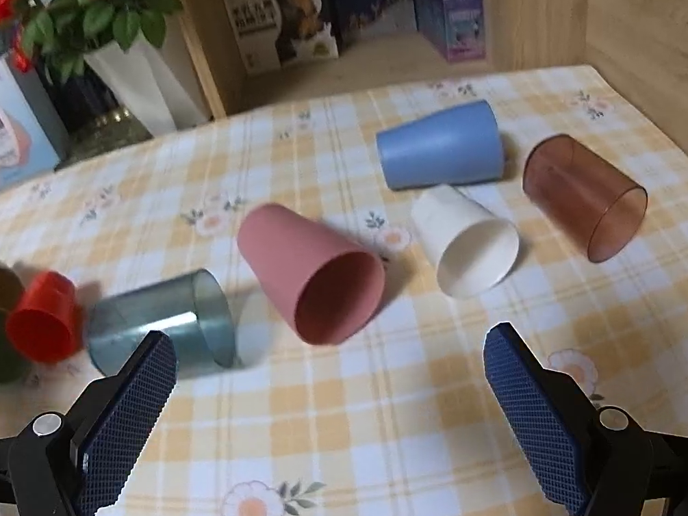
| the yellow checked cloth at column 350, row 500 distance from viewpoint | 0.204 m |
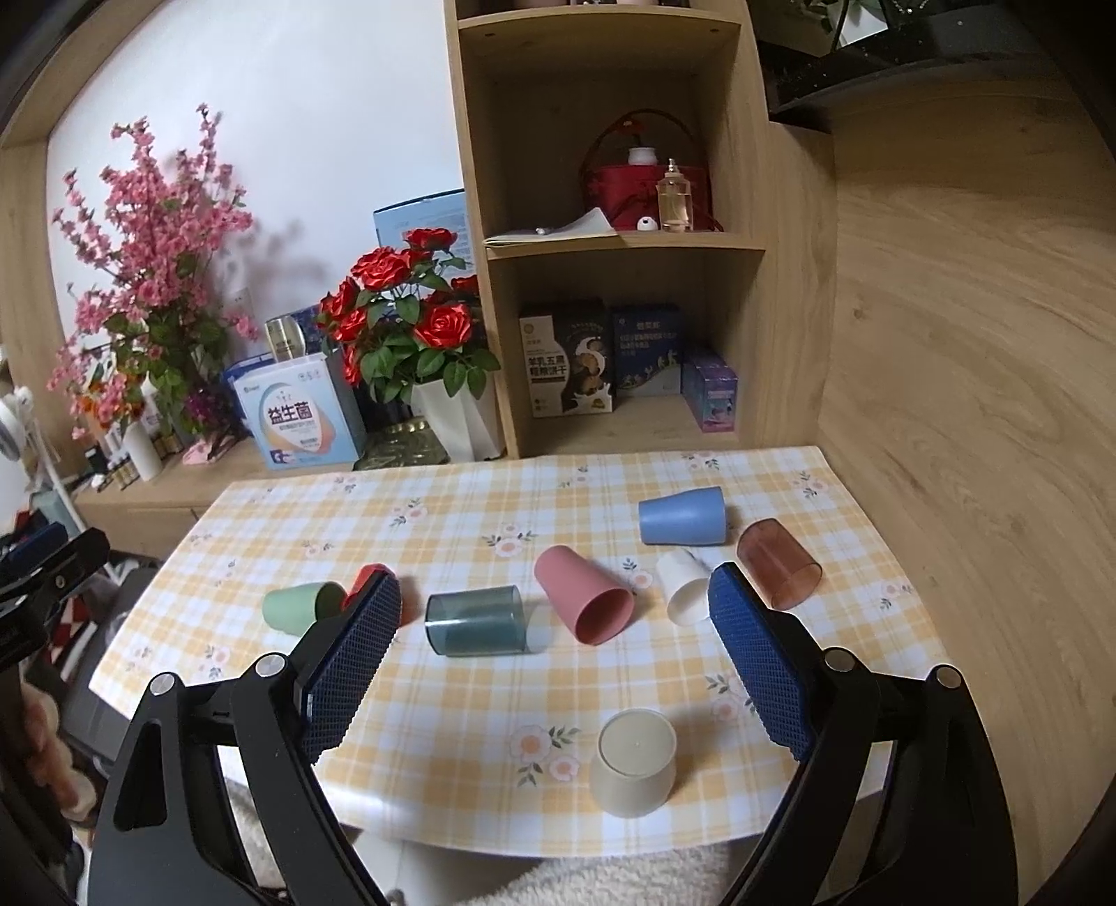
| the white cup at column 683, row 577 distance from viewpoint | 0.411 m |
